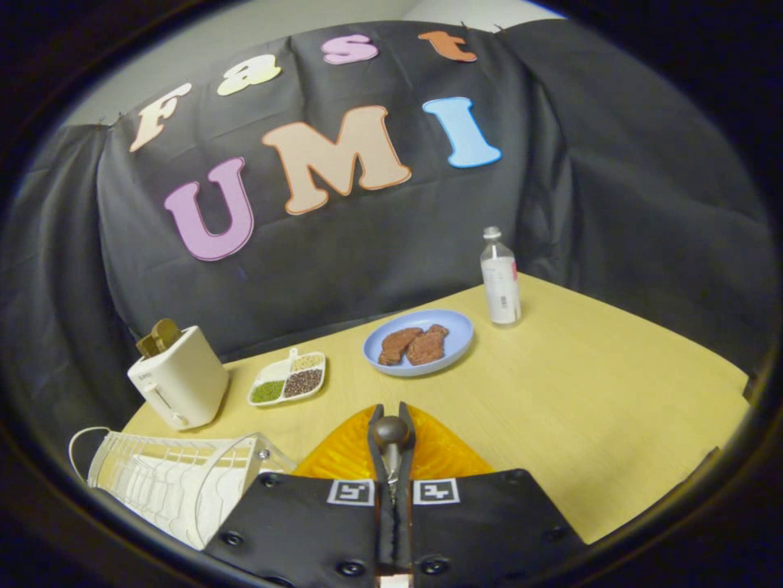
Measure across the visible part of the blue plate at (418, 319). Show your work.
Real size ≈ 18.9 cm
Edge pixels: (366, 358), (473, 328)
Size in the image = sqrt((473 - 366)^2 + (358 - 328)^2) = 111 px
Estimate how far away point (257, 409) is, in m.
0.380
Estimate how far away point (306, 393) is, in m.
0.383
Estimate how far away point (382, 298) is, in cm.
73.8
